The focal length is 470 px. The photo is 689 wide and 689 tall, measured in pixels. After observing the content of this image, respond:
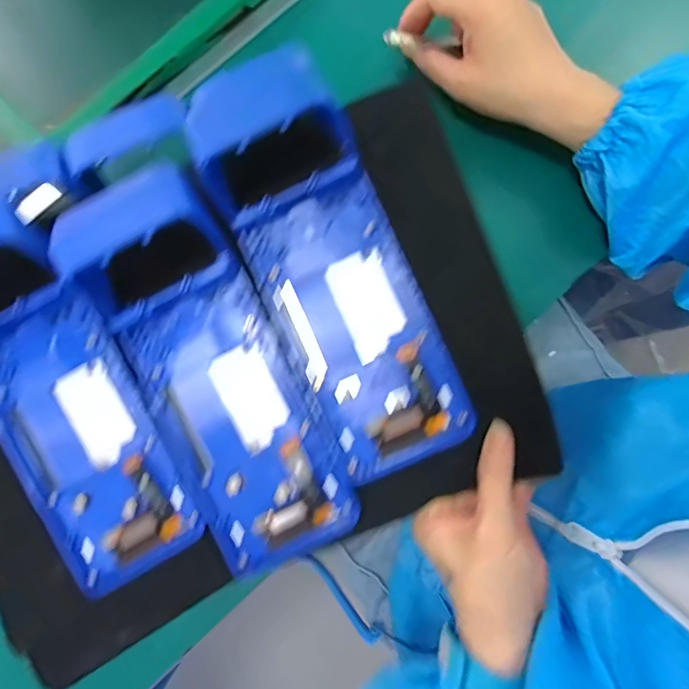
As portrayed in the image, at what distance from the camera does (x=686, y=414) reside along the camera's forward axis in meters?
0.246

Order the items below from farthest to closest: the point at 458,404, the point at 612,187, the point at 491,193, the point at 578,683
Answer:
the point at 491,193 → the point at 612,187 → the point at 458,404 → the point at 578,683

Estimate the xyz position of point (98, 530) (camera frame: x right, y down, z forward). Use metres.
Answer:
(-0.144, 0.109, 0.276)

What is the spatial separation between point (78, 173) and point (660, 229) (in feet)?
1.204

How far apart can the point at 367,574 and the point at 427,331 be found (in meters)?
0.326

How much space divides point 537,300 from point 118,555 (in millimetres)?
339

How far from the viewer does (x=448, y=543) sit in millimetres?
264

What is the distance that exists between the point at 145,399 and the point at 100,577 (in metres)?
0.107

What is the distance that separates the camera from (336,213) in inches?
10.88

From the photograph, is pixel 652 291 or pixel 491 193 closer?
pixel 491 193

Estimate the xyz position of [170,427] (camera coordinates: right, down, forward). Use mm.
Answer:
(-102, 49, 277)

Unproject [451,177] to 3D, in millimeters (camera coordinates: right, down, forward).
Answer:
(64, -100, 283)

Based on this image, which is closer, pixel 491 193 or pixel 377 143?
pixel 377 143

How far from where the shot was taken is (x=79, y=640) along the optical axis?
288mm

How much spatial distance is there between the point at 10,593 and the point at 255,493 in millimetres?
165

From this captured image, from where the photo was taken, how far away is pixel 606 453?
0.932ft

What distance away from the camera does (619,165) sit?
28.9 centimetres

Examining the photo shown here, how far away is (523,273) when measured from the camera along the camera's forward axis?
371 mm

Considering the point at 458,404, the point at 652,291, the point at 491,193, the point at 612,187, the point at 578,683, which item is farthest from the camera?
the point at 652,291

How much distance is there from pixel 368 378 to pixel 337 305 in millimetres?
46

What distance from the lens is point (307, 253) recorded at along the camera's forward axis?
27.8cm

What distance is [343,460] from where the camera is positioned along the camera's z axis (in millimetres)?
270

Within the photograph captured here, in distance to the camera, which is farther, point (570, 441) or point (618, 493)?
point (570, 441)
